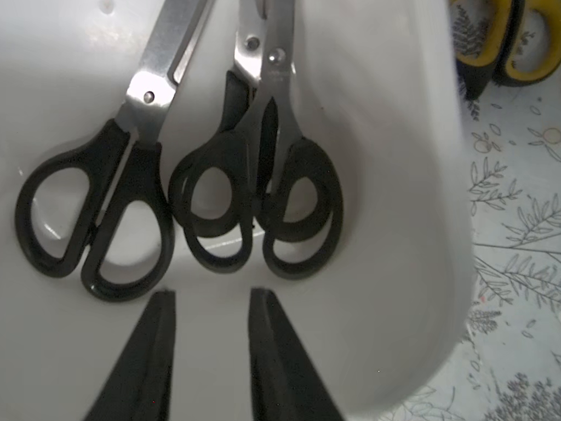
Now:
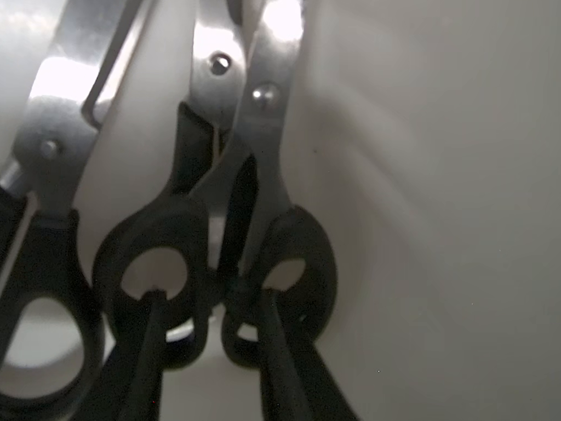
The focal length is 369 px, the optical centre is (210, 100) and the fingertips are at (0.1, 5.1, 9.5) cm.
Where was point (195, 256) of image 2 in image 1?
[238, 178]
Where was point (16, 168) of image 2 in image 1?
[126, 111]
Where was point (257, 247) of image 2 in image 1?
[281, 168]
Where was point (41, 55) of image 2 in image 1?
[146, 40]
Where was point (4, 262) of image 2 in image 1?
[113, 178]
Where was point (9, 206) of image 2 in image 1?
[120, 135]
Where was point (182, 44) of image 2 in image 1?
[229, 33]
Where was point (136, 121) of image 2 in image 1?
[200, 85]
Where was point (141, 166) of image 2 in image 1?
[203, 115]
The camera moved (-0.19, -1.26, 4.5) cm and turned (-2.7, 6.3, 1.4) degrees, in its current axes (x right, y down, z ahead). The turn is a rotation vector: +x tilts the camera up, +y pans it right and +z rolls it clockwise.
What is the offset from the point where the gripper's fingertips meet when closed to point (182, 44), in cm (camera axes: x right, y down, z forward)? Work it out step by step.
Match in image 1: (229, 33)
Lens distortion: small, but non-square pixels can throw off triangulation
Depth ≈ 9.8 cm
Right of the camera = (x − centre x) × depth / focal length = (182 − 210) × 9.8 / 369 = -0.7 cm
Down from the camera = (y − centre y) × depth / focal length = (44 − 100) × 9.8 / 369 = -1.5 cm
Offset = (right, down, depth) − fingertips = (-0.7, -1.5, 9.8) − (0.1, 5.1, 9.5) = (-0.8, -6.6, 0.3) cm
Between the fingers? no
